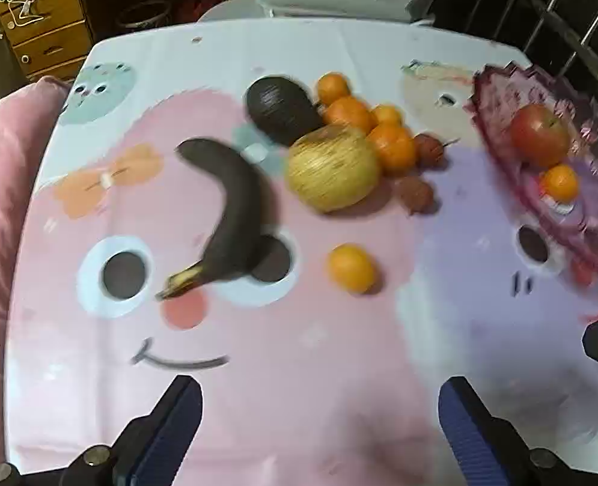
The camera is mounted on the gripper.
### How far is point (222,309) from where the picture was taken?
Approximately 0.255 metres.

### From where this photo was taken, how far away is point (512,453)?
Approximately 0.067 metres.

### How distant is point (17,303) from point (312,417)?
Approximately 0.259 metres.

### Farther one, point (290,26) or point (17,303)?
Point (290,26).

